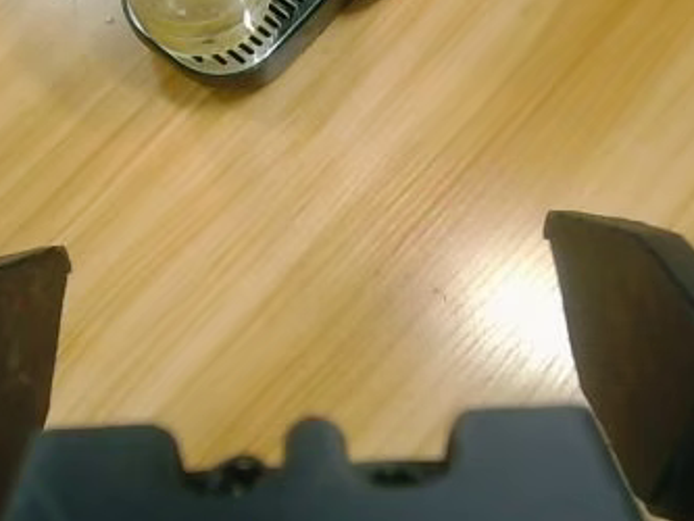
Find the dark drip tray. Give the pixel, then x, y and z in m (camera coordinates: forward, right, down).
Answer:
[244,44], at (0.288, -0.047, -0.099)

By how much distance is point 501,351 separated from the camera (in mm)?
282

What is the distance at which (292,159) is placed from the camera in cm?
30.3

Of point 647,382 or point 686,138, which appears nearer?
point 647,382

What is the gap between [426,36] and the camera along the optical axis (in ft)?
1.067

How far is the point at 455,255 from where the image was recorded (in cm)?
29.4

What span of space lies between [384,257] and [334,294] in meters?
0.030

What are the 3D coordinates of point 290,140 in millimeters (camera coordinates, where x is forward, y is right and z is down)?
(306, -28, -59)

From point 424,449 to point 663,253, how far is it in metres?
0.193

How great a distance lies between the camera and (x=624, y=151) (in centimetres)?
31.3

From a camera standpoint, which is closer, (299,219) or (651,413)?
(651,413)

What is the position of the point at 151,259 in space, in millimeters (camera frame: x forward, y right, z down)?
(285, -92, -1)

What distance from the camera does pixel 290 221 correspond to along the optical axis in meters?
0.294

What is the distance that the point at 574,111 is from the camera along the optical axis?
0.317 meters

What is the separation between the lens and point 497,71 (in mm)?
322

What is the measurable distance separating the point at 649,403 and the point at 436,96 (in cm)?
24.5
